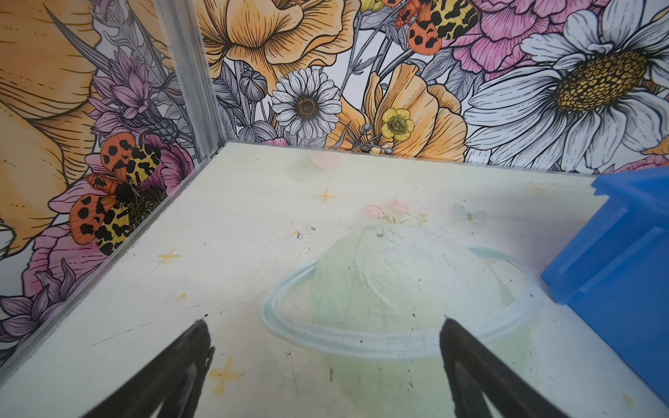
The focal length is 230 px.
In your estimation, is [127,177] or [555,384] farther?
[127,177]

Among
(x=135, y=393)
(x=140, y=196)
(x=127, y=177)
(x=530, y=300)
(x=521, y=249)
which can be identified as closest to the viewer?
(x=135, y=393)

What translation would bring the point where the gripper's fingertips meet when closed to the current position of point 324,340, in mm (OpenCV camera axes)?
(-2, 55, 98)

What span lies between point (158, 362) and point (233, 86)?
1.457ft

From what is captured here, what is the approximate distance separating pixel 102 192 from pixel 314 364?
306 mm

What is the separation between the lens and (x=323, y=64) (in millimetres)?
385

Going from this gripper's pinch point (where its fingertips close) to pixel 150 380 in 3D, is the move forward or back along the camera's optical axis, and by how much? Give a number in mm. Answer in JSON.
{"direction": "back", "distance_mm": 29}

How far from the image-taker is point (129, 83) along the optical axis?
0.995ft

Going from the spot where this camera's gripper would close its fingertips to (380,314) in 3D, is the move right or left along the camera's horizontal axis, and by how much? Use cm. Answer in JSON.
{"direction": "right", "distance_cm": 4.9}

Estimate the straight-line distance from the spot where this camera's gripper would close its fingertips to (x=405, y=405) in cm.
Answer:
12.0

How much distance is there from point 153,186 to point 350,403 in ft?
1.226

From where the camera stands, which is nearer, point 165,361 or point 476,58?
point 165,361

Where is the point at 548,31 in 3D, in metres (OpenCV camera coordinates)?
(0.305, -0.219, 0.321)

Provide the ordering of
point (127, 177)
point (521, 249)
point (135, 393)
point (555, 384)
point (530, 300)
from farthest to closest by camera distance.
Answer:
point (127, 177) → point (521, 249) → point (530, 300) → point (555, 384) → point (135, 393)

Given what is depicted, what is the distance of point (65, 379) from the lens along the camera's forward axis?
0.167 meters

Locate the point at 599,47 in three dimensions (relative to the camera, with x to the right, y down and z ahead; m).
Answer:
(0.376, -0.199, 0.323)

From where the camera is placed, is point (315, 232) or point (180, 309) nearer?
point (180, 309)

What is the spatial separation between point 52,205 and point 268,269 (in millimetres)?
223

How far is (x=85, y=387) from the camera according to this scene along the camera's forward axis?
6.45 inches

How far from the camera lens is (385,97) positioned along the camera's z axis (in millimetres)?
401

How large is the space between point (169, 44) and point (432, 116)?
0.435 metres

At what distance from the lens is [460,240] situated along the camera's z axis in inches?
10.94

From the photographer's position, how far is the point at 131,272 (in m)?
0.231

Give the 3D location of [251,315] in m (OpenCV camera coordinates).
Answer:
(-0.066, 0.093, 0.205)

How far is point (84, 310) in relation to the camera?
20.2cm

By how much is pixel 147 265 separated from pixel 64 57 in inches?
8.25

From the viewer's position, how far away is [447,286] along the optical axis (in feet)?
0.763
